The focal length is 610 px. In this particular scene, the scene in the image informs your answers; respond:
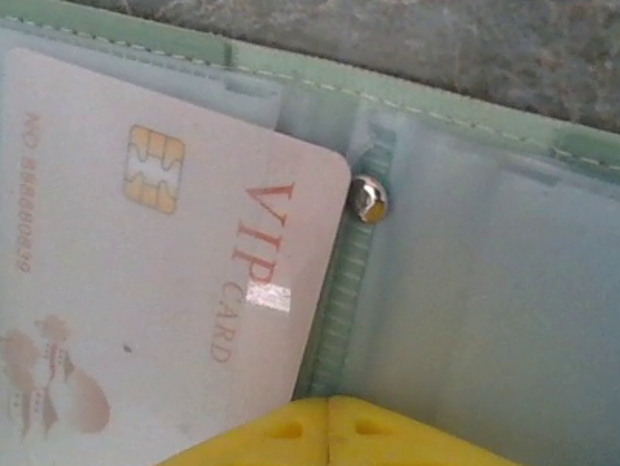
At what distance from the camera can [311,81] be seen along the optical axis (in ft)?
0.262

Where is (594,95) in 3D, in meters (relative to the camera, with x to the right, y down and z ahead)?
(0.033, -0.016, 0.069)

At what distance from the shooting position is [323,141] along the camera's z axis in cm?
8.2

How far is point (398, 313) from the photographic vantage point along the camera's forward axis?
87 mm

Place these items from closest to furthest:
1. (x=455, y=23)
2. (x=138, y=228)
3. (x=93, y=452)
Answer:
(x=455, y=23) → (x=138, y=228) → (x=93, y=452)

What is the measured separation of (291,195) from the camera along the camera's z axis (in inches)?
3.33

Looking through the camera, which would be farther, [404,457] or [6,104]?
[6,104]

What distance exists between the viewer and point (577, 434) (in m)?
0.083

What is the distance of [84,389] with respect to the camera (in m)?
0.112

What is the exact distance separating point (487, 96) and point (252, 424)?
53mm

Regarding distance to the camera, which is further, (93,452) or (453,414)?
(93,452)

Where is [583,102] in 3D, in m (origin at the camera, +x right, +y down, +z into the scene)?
(0.032, -0.015, 0.069)

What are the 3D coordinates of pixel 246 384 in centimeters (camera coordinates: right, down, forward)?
(-1.0, 2.4, 9.9)

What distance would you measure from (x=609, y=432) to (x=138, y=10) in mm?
89

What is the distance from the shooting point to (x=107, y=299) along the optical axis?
4.05 inches

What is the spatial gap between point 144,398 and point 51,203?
37mm

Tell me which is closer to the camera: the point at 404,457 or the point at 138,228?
the point at 404,457

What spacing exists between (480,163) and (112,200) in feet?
0.186

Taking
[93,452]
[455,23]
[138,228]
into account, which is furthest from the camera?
[93,452]

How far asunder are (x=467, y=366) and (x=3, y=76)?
8.4cm

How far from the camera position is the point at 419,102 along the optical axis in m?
0.076

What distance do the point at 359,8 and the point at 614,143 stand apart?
0.035m

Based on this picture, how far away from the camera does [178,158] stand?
3.52 inches
